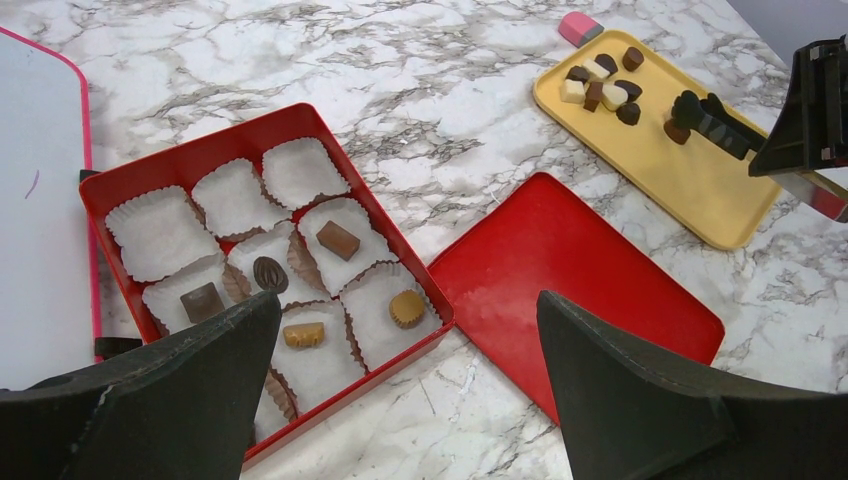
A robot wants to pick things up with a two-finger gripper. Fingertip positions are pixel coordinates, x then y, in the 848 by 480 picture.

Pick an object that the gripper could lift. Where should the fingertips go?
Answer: [[282, 334], [332, 338]]

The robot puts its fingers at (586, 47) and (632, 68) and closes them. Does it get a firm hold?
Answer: No

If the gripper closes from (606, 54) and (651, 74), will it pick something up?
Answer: Yes

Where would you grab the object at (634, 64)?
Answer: [[613, 54], [644, 72]]

